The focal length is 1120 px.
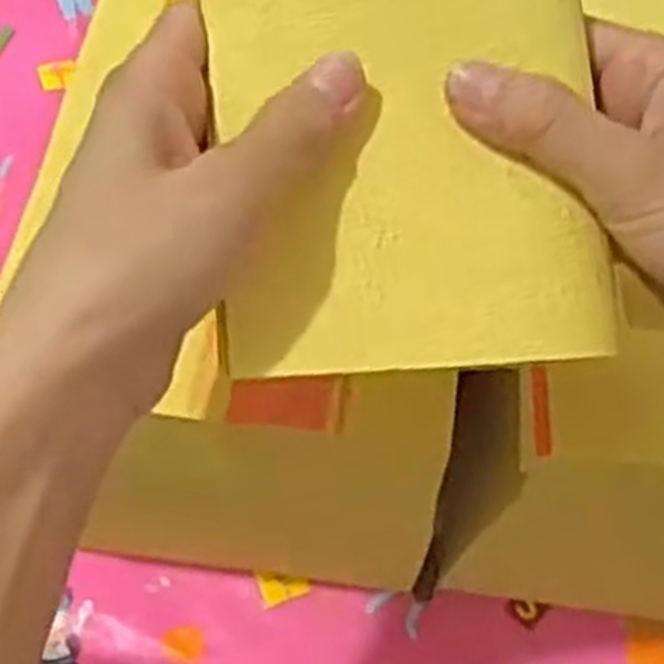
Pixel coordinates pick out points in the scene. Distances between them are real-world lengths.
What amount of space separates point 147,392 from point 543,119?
0.413 feet

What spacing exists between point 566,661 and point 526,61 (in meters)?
0.268

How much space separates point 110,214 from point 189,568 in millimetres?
261

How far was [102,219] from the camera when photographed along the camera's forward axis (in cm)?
26.5

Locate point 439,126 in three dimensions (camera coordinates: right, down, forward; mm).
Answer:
(30, -58, 311)

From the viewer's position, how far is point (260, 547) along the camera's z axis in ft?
1.628

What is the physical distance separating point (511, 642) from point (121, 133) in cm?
29.2

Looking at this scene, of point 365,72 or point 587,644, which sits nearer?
point 365,72

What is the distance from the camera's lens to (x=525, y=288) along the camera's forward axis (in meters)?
0.305

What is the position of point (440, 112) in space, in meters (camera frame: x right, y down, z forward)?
(0.030, -0.061, 0.311)

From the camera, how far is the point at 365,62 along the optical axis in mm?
315

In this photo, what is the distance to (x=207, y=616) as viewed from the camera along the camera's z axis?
48.1 centimetres

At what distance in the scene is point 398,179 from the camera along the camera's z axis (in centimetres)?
30.9

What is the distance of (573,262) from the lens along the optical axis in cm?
30.6

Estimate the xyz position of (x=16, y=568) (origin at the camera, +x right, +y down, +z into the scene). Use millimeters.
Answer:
(-76, 57, 271)

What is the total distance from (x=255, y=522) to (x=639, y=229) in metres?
0.260

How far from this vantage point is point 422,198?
309 millimetres

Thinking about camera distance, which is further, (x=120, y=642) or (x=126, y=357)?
(x=120, y=642)

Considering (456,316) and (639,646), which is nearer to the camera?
(456,316)

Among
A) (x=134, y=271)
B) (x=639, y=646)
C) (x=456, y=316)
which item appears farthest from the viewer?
(x=639, y=646)

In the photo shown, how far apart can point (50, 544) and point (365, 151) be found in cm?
13.3

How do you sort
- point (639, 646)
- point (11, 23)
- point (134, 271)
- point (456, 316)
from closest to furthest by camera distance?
point (134, 271)
point (456, 316)
point (639, 646)
point (11, 23)

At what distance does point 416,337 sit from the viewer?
30.4 cm
